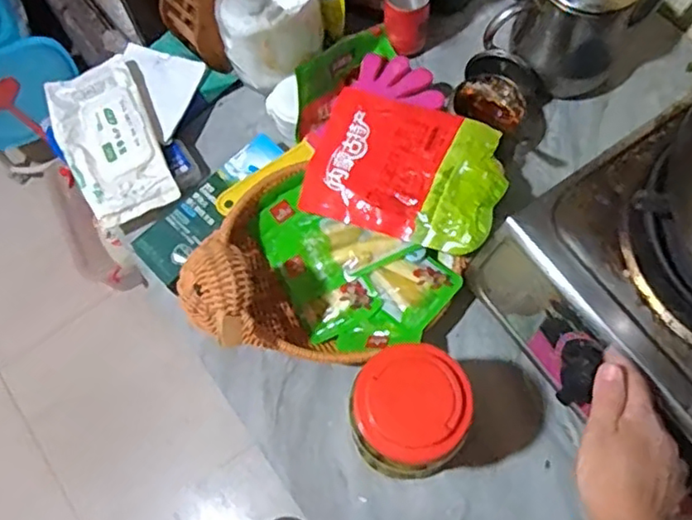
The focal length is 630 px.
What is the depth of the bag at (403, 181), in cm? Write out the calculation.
Edges: (317, 142), (504, 196)
Actual size ≈ 19.5 cm
Size in pixels = sqrt((504 - 317)^2 + (196 - 142)^2) = 195 px
Distance from the camera = focal length * actual size / size in pixels = 630 * 19.5 / 195 = 63.0 cm
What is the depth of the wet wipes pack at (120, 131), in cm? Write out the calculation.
Edges: (83, 73), (139, 216)
Actual size ≈ 16.7 cm
Size in pixels = sqrt((139 - 83)^2 + (216 - 73)^2) = 154 px
Distance from the camera = focal length * actual size / size in pixels = 630 * 16.7 / 154 = 68.3 cm
